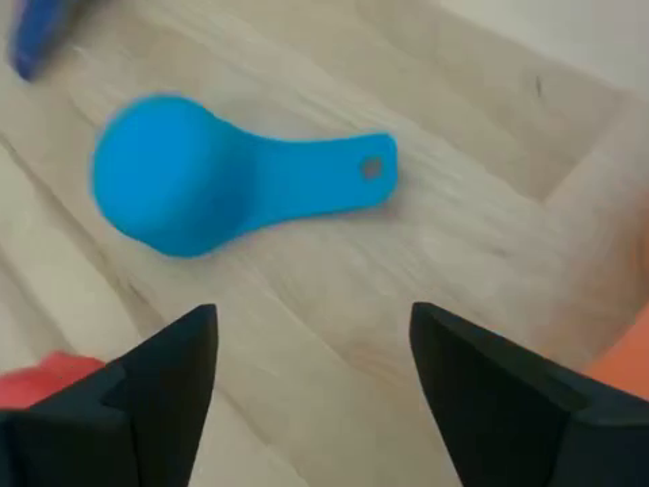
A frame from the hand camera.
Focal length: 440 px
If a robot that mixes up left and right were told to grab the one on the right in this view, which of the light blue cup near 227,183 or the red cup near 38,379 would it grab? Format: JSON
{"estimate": "the red cup"}
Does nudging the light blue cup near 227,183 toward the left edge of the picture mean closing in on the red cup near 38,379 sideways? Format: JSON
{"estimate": "yes"}
